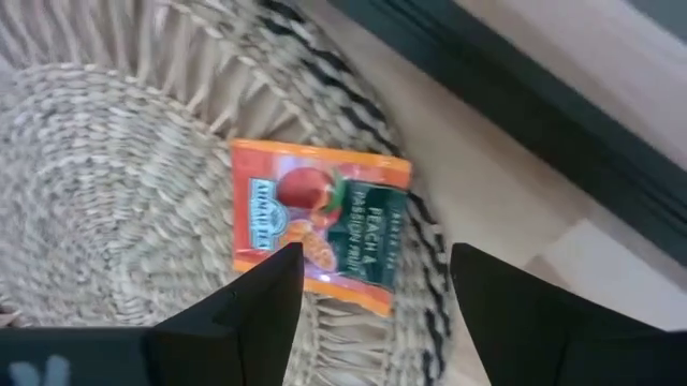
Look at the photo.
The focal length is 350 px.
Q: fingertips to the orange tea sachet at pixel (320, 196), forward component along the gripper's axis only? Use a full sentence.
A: The approach-axis offset between the TCP and the orange tea sachet at pixel (320, 196) is 1.2 inches.
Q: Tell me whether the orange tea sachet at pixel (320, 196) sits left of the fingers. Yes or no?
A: yes
